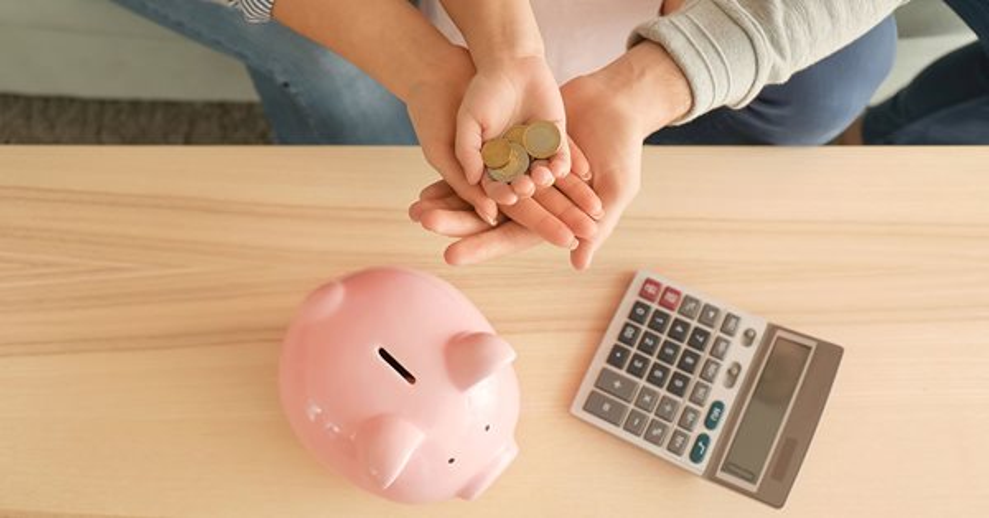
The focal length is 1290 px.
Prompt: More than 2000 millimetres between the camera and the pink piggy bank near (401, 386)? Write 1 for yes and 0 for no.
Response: 0

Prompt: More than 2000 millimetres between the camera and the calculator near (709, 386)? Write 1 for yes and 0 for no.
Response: 0

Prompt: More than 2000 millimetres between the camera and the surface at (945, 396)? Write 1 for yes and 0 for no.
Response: 0

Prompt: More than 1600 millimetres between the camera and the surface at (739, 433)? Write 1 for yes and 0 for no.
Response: 0

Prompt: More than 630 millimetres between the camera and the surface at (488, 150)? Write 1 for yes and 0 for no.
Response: 1

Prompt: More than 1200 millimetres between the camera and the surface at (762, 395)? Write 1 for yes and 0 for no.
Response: 0

